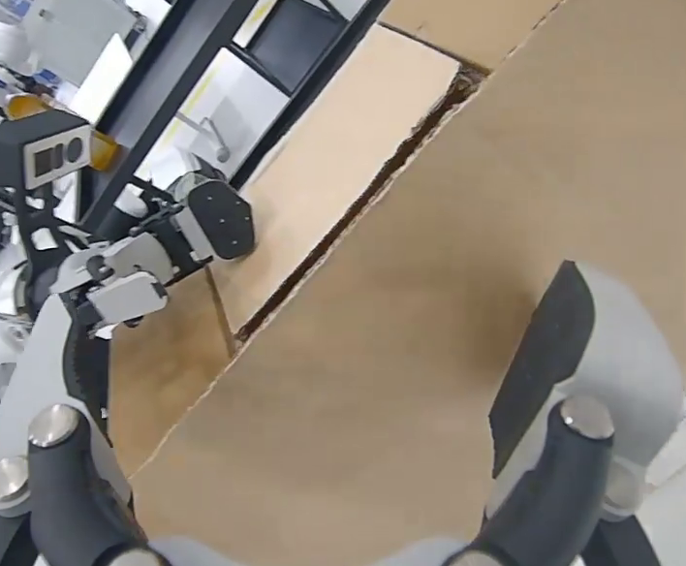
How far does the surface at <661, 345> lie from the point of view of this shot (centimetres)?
Measured from the camera, the surface at <661, 345> is 8.1 cm away.
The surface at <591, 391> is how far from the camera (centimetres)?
The camera sees the surface at <591, 391> at a depth of 7.8 cm.
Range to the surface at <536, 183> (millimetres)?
The distance between the lens and the surface at <536, 183> is 109 mm.
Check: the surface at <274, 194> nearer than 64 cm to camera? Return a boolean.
true
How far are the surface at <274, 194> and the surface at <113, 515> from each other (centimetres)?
Straight-line distance, the surface at <274, 194> to the surface at <113, 515>: 30.1 cm.
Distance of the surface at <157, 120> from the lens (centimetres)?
Along the camera's viewing axis, the surface at <157, 120> is 65.9 cm out.
